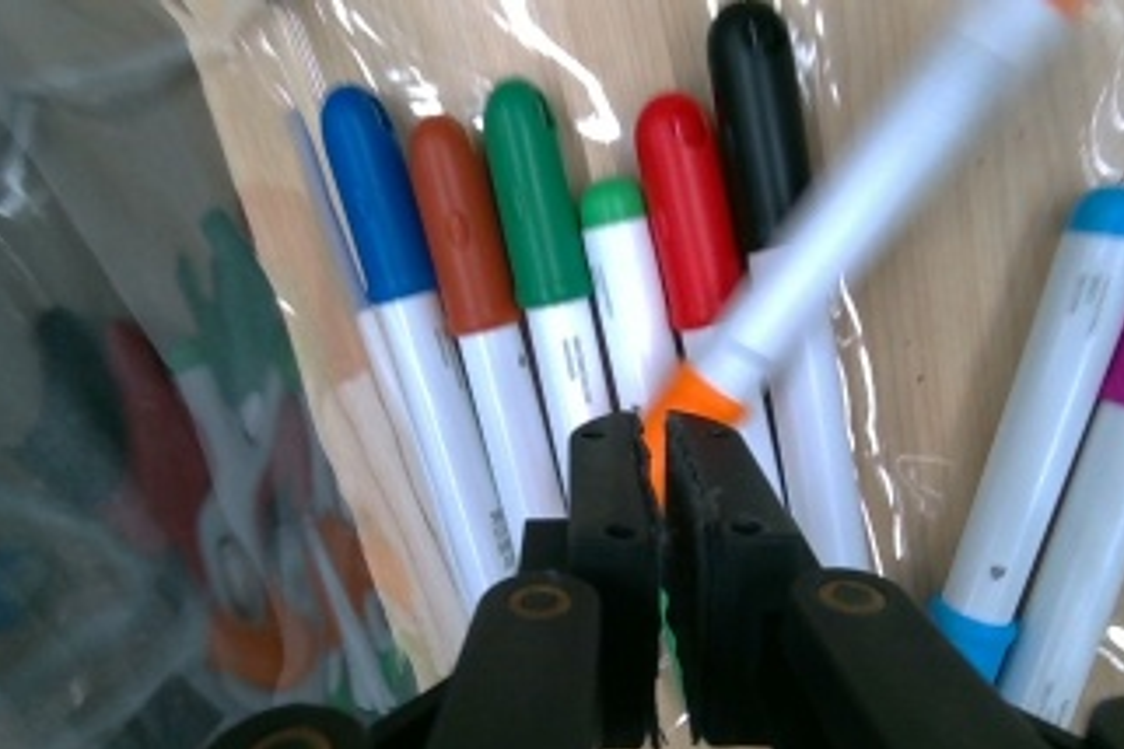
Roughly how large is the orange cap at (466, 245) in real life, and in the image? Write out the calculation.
True span ≈ 4.5 cm
Edges: (434, 116), (487, 327)
Span in pixels = √((487 − 434)² + (327 − 116)²) = 218 px
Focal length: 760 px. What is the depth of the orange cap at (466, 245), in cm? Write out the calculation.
Depth = focal length × true span / span in pixels = 760 × 4.5 / 218 = 15.7 cm
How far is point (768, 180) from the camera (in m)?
0.145
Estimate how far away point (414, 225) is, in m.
0.164
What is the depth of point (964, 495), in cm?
16.9
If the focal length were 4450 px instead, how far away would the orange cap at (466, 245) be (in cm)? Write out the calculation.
Depth = focal length × true span / span in pixels = 4450 × 4.5 / 218 = 91.9 cm
